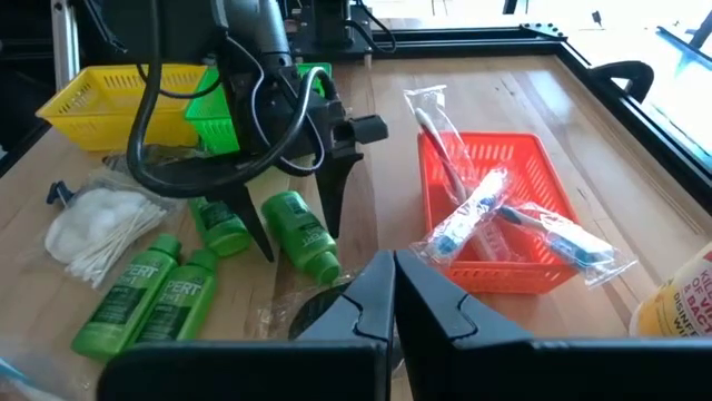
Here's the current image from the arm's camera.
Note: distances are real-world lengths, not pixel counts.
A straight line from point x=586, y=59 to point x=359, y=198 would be 43.1 cm long.
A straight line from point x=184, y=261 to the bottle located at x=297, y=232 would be 10.7 cm long.
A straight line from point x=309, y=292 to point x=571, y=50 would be 54.6 cm long.
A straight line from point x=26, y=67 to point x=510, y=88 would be 74.7 cm long.
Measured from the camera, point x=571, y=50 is 55.2 cm away.
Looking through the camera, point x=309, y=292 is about 28.2 cm away.
